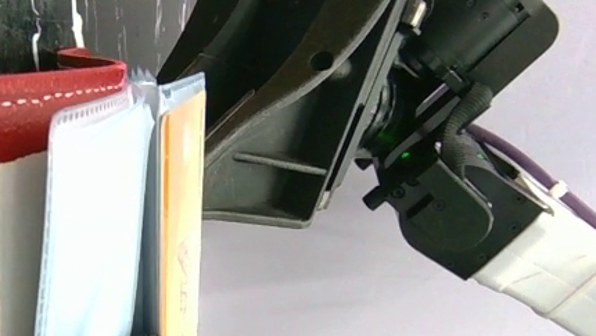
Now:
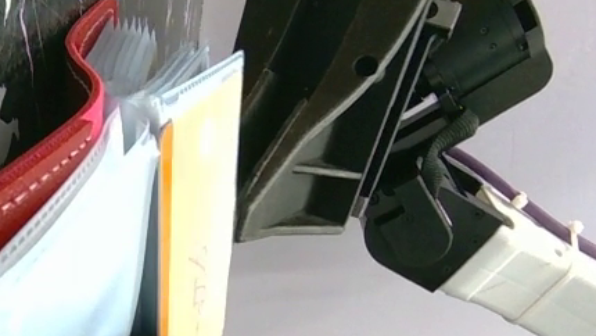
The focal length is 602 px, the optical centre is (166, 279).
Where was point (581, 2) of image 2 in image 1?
out of view
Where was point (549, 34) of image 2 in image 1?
[560, 23]
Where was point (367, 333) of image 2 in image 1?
[387, 335]
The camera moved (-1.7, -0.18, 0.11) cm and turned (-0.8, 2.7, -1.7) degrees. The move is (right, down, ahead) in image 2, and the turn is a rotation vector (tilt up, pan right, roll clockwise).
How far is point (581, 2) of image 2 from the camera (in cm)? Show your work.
Same point in image 1: out of view, so can't triangulate
Depth by eye ≈ 52.4 cm
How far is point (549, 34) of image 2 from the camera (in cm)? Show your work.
Same point in image 1: (560, 23)
Lens distortion: too large to triangulate
Depth by eye ≈ 54.1 cm
